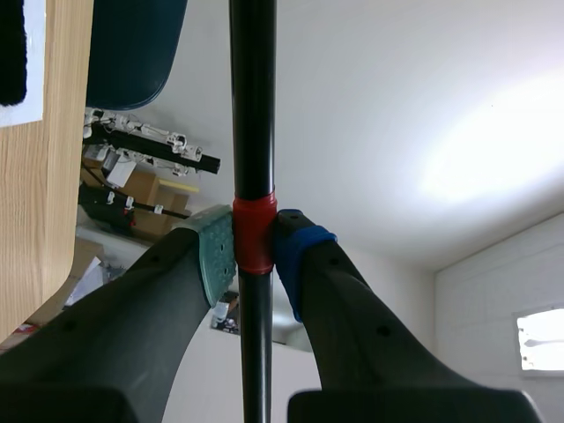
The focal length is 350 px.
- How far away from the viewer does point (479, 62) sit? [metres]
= 1.19
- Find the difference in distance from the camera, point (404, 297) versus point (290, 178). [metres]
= 0.63
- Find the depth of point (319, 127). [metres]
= 1.61
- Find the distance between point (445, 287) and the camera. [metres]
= 2.59
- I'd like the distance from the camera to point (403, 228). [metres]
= 2.24
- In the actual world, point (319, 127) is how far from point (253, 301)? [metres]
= 1.55
